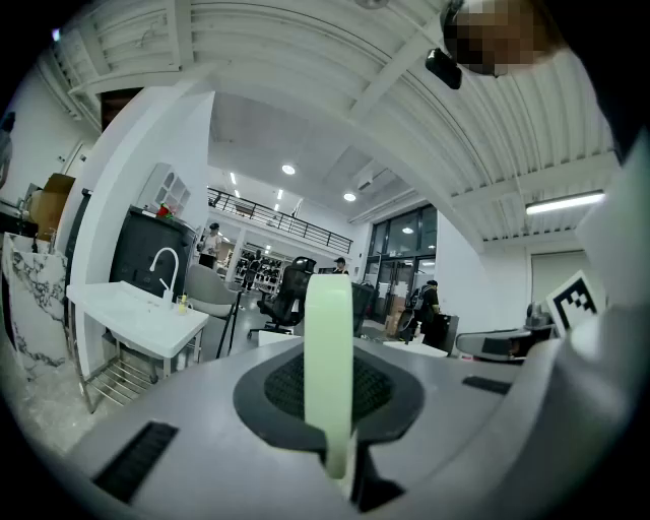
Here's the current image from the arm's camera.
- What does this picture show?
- A fisheye view of a bright indoor workspace, with a pale green upright piece in front of the camera and a sink, chairs and a few people beyond it.
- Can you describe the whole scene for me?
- This is a wide fisheye view of a large white room with a ribbed ceiling, bright lights and a railed upper level. A grey surface with a pale green upright piece fills the foreground, with a white sink on the left and a black-and-white marker on the right. Office chairs and several people can be seen further back, and someone whose face is blurred leans in at the top right.
- Work out how far the spot located at (x=328, y=355) is from the camera's viewpoint.
- 0.07 m, roughly.
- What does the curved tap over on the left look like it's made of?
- White plastic or white-coated metal
- Estimate, in the real 3D scene, the distance from the spot at (x=433, y=134) to the spot located at (x=328, y=355).
- Around 2.24 m, point to point.
